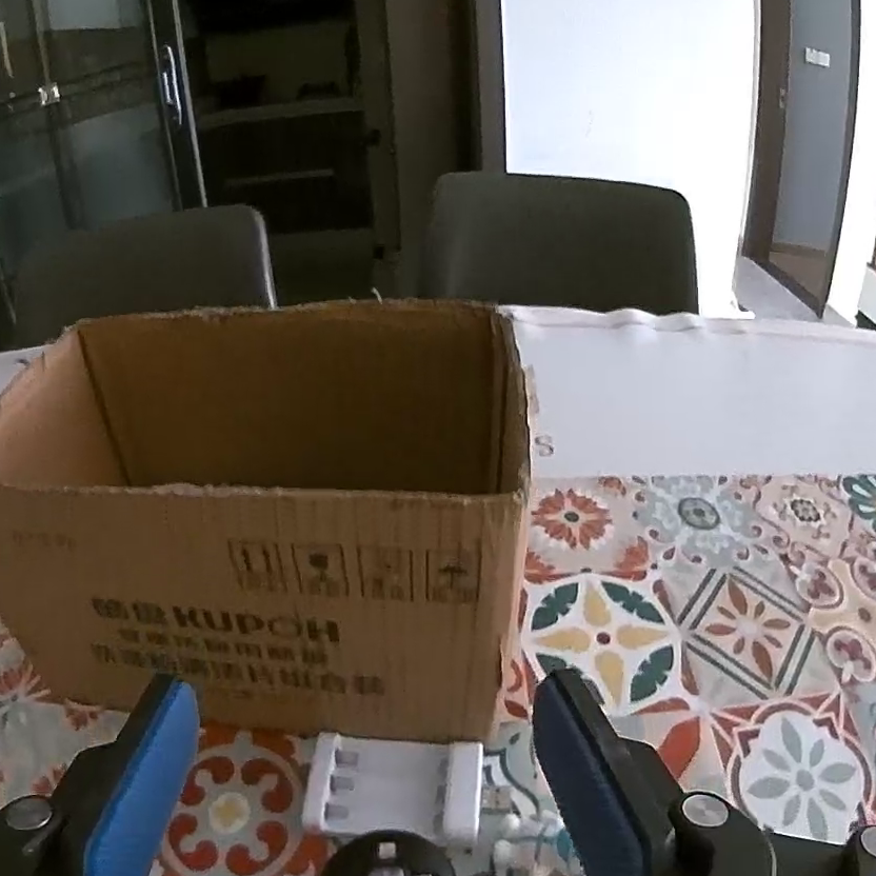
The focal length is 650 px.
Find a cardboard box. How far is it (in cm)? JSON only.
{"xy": [279, 510], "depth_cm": 19.4}
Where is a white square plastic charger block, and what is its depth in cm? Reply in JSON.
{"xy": [361, 785], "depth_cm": 26.7}
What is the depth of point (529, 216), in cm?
77.1
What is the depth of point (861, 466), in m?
0.417
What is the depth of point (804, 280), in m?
2.703
